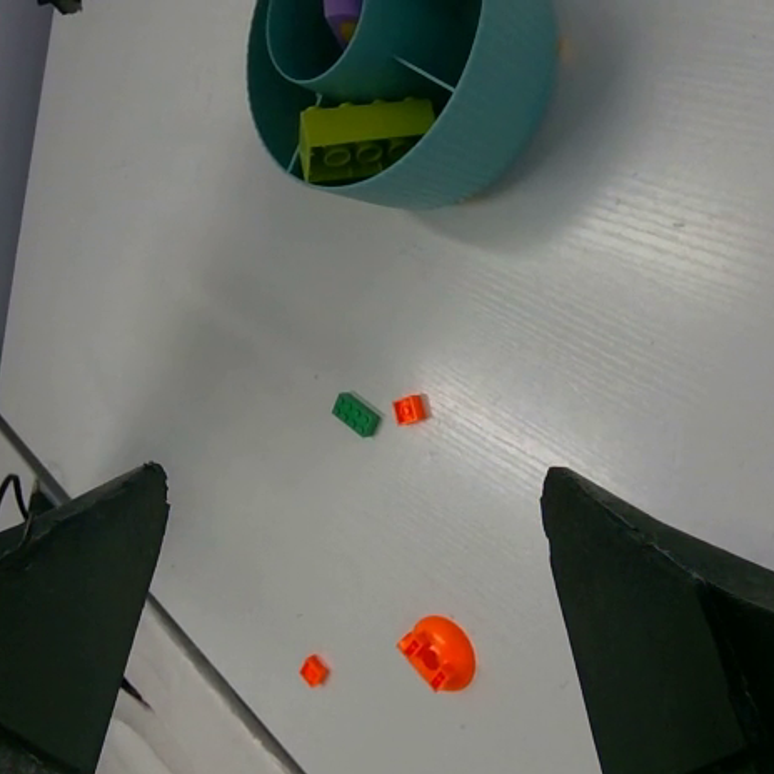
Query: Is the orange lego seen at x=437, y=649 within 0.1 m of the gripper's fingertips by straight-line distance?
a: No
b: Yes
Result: a
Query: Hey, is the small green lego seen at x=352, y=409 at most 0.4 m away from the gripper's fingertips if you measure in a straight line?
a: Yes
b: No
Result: a
